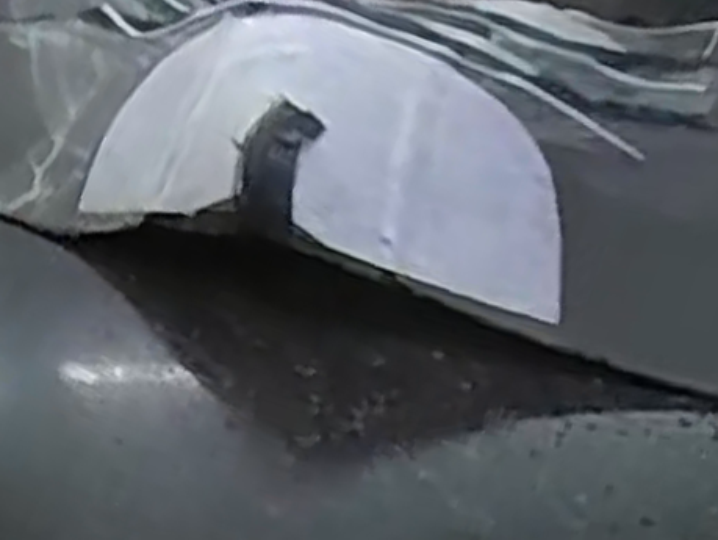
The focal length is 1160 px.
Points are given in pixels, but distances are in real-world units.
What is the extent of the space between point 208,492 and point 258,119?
0.093m

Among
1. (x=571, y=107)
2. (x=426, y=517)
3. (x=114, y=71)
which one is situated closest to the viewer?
(x=426, y=517)

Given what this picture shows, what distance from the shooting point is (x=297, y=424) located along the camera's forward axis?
290 mm

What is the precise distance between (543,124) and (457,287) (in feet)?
0.171

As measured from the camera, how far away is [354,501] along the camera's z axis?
27.8 centimetres

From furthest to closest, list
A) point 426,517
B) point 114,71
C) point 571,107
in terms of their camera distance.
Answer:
point 114,71 > point 571,107 > point 426,517

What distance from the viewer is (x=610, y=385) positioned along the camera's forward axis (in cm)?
28.5

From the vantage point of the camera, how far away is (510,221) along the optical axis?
0.933 ft

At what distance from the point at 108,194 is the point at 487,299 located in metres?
0.114

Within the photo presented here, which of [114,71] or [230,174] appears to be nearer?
[230,174]

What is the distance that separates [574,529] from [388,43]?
129mm

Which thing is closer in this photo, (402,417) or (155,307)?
(402,417)

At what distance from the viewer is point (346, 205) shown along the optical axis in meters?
0.276

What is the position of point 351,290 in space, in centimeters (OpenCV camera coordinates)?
(-0.2, 0.5, 28.6)

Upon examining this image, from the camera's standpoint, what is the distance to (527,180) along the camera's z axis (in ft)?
0.943

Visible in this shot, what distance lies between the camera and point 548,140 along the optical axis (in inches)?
11.86

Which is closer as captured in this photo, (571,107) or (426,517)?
(426,517)

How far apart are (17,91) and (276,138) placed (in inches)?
5.26

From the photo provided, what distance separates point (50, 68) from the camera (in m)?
0.371

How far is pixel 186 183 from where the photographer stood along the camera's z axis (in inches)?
11.58

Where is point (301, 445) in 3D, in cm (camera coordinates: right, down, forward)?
(-1.4, 4.3, 28.4)

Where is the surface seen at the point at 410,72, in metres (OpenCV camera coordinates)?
(0.013, -0.049, 0.290)

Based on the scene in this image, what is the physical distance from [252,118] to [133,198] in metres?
0.054
